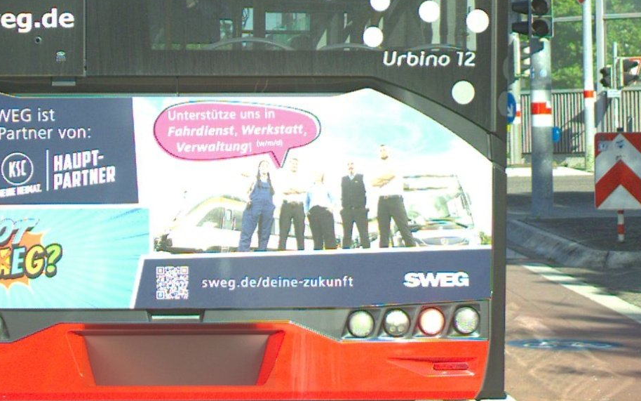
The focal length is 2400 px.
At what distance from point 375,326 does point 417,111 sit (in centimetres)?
83

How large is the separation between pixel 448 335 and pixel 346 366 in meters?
0.40

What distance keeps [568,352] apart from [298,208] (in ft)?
21.2

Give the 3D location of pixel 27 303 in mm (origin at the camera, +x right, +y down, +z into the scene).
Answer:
(-1105, 387, 9050)

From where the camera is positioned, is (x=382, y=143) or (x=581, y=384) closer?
(x=382, y=143)

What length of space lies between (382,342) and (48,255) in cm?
130

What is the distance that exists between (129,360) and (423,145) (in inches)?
54.5

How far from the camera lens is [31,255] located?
9.00 metres

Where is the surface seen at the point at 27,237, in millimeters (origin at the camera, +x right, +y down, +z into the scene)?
(-1108, 138, 9052)

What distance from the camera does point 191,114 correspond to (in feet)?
31.0

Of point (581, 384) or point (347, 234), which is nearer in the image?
point (347, 234)

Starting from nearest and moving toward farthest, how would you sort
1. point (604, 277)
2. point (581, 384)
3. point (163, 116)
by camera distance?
point (163, 116), point (581, 384), point (604, 277)

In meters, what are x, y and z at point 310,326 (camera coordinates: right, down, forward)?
(-0.04, 0.47, 9.11)

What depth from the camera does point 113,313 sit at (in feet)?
29.7

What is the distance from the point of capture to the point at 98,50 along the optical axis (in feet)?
29.5

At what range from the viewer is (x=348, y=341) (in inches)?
357

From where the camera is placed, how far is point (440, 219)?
915cm

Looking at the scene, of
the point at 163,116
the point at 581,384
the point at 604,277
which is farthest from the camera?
the point at 604,277

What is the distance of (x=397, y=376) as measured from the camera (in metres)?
9.12

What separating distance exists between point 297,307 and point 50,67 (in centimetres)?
129

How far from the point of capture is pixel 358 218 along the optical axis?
910cm

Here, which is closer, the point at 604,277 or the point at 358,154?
the point at 358,154

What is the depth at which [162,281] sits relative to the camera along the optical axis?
29.6ft
